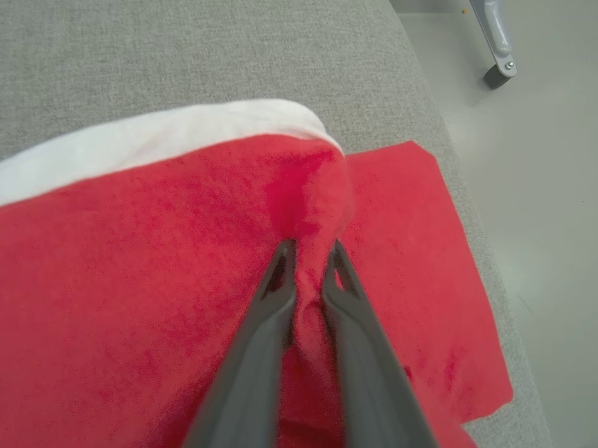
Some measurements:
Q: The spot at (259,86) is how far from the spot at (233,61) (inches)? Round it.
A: 1 inch
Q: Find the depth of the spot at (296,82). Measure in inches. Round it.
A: 8 inches
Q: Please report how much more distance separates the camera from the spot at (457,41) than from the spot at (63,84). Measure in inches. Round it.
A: 19 inches
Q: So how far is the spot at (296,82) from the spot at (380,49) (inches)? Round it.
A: 3 inches
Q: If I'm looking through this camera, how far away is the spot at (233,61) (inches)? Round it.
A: 8 inches
